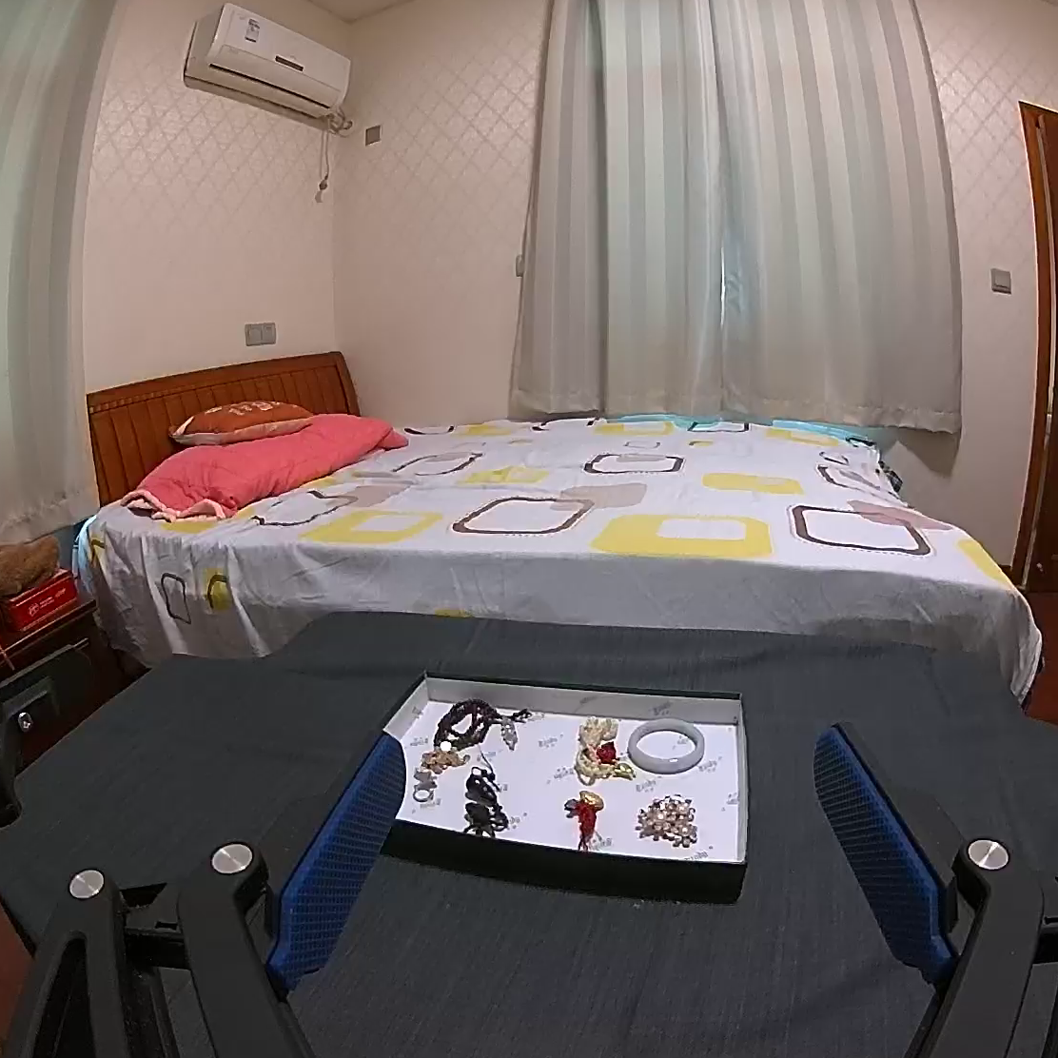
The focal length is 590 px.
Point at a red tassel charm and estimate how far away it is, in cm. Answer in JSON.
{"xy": [586, 815], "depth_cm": 43.4}
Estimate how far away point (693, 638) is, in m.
0.724
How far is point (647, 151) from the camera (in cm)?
165.6
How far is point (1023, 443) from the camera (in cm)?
179.9
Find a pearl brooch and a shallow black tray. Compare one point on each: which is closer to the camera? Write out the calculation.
Pearl brooch: at (669, 820), depth ≈ 42.2 cm
Shallow black tray: at (564, 872), depth ≈ 36.9 cm
Comparison: 36.9 < 42.2
Answer: shallow black tray
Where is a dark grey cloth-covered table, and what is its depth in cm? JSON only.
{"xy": [602, 991], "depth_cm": 28.7}
